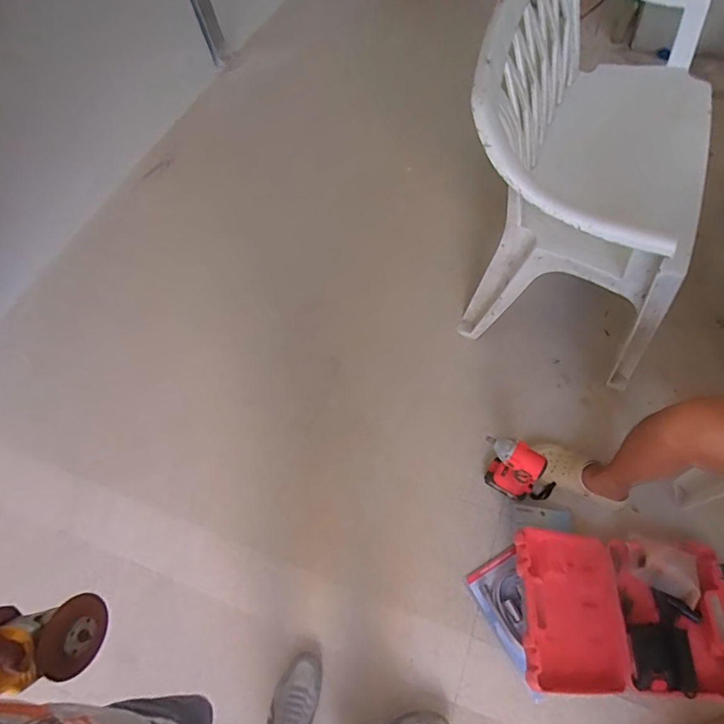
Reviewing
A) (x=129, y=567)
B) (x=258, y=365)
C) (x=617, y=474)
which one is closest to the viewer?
(x=617, y=474)

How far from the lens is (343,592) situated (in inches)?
47.84

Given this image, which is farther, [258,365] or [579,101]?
[258,365]

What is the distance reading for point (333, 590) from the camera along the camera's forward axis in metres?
1.224

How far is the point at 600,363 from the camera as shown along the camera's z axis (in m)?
1.379

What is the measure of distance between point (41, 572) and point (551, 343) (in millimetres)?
1612

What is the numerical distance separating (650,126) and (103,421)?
196.4 cm

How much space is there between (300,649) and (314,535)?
0.266m

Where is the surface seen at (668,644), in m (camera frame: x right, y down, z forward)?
(0.686, 0.632, 0.996)

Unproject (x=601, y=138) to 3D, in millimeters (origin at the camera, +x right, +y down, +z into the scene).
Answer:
(710, -660, 1306)

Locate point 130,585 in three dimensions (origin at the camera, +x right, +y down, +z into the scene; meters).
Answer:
(-0.608, 0.590, 1.296)

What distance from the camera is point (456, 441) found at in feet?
4.349

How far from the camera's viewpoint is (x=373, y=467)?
4.480ft

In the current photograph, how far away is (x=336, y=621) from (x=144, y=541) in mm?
594

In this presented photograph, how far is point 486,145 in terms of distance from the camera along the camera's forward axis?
2.786 ft

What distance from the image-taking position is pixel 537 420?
4.264 feet

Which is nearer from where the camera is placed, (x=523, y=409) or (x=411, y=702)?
(x=411, y=702)

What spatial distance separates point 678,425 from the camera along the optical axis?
0.800 metres

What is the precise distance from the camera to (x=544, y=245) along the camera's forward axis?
3.609 feet

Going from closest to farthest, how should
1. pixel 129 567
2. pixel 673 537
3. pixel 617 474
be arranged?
pixel 617 474
pixel 673 537
pixel 129 567

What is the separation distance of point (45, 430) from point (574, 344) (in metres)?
1.753

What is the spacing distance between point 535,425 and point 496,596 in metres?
0.461

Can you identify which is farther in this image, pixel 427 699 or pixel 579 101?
pixel 579 101
